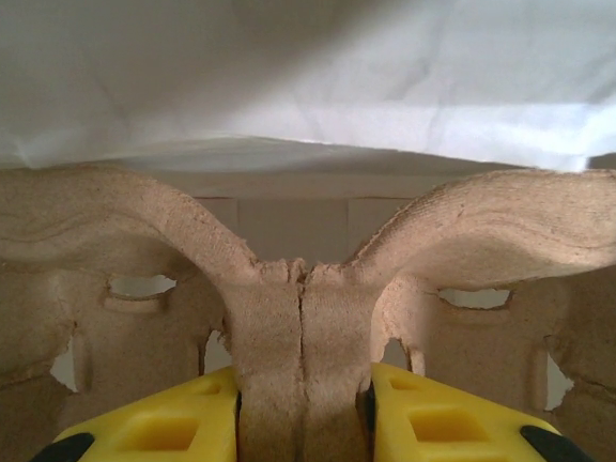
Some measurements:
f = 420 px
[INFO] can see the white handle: false
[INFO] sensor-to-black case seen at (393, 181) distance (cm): not visible
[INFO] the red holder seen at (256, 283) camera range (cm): no red holder in this image
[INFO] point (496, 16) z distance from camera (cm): 6.4
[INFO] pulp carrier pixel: (491, 230)
